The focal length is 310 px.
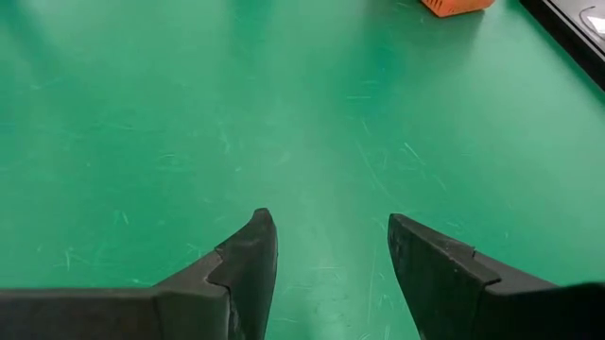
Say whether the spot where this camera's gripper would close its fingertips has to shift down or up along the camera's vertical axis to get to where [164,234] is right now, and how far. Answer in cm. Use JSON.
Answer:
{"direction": "down", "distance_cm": 2.1}

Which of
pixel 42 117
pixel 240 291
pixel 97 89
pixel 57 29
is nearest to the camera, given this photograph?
pixel 240 291

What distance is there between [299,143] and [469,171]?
14.2 centimetres

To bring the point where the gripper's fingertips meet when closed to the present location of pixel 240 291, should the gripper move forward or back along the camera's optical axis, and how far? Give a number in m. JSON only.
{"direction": "back", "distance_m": 0.046}

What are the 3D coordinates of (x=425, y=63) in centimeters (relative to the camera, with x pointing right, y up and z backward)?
(12.6, 11.4, -32.4)

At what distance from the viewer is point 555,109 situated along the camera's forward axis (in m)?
0.313

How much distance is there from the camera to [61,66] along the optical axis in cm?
25.3

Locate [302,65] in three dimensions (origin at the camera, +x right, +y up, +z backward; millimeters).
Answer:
(-4, 102, -295)

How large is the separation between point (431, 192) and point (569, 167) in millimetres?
144

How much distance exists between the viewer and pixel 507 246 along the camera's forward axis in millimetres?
219

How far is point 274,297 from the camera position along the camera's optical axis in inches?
7.10

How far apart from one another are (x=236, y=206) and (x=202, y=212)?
22 mm

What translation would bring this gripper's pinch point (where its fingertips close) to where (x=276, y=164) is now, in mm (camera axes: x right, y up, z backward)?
(-33, 24, -121)

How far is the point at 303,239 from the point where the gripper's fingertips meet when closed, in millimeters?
97

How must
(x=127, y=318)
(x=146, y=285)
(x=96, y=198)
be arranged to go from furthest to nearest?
(x=96, y=198)
(x=146, y=285)
(x=127, y=318)

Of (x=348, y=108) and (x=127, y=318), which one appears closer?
(x=127, y=318)

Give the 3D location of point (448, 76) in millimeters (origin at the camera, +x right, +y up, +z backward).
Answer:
(148, 100, -318)

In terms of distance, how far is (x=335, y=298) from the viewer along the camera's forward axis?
0.604 feet

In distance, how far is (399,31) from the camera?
0.349 metres

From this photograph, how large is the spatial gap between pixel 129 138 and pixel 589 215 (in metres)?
0.363

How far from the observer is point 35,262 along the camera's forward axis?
0.173 m

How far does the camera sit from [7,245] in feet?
0.577

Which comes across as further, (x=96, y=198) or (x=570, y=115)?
(x=570, y=115)

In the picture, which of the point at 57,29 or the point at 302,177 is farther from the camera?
the point at 57,29

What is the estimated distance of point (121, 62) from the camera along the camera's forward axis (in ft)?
0.868

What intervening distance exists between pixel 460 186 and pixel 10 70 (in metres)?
0.372
